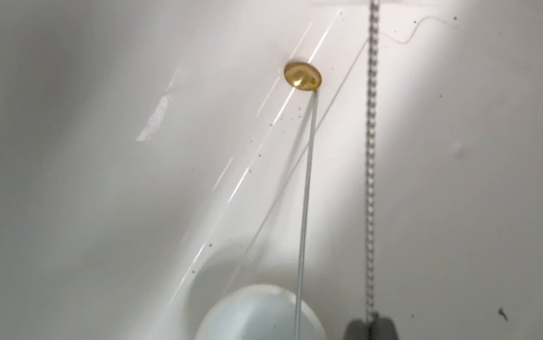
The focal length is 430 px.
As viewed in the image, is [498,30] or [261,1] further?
[498,30]

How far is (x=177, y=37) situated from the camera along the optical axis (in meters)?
0.15

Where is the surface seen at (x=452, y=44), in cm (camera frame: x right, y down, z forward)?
(9.2, -5.9, 19.8)

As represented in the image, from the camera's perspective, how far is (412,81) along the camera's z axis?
0.20 metres

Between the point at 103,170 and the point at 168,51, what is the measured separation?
43mm

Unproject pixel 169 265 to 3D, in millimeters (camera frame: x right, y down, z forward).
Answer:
(-46, 41, 234)

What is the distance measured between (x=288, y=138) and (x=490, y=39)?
4.52 inches

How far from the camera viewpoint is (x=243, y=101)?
198mm

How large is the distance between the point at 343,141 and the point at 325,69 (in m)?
0.04

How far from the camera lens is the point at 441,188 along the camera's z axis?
0.662 ft

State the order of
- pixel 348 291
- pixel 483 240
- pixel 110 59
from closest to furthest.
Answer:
pixel 110 59
pixel 483 240
pixel 348 291

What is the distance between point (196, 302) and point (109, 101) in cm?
13.5

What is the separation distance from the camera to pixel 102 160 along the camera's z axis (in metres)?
0.16

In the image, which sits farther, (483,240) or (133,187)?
(483,240)

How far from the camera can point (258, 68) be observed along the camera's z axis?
0.19 metres

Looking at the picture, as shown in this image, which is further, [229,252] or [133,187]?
[229,252]

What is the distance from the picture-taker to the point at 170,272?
0.781 feet

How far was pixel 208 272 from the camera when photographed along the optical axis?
9.67 inches

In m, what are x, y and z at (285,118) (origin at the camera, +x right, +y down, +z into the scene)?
(0.009, -0.026, 0.228)

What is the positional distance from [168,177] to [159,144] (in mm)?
20

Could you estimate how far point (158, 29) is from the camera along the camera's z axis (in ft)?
0.46

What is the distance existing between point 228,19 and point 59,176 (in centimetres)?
7.0

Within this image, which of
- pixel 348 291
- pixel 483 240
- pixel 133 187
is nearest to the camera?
pixel 133 187
